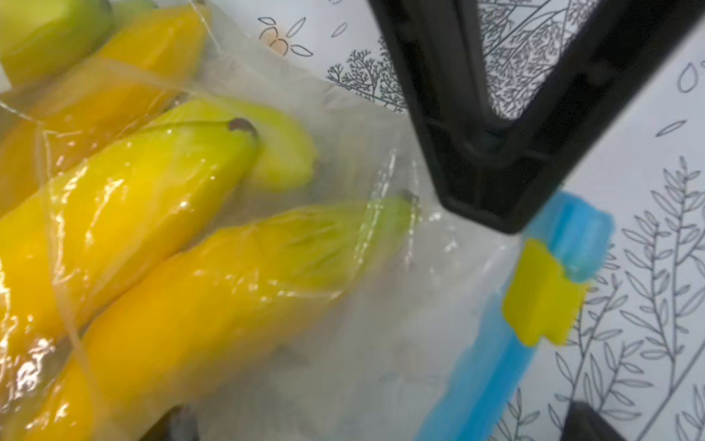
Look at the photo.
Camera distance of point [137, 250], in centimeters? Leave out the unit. 13
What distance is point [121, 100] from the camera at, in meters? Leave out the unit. 0.15
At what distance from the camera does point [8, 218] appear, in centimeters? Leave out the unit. 13
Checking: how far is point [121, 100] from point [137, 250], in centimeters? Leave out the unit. 5
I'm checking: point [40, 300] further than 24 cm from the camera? No
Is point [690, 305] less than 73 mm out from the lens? No
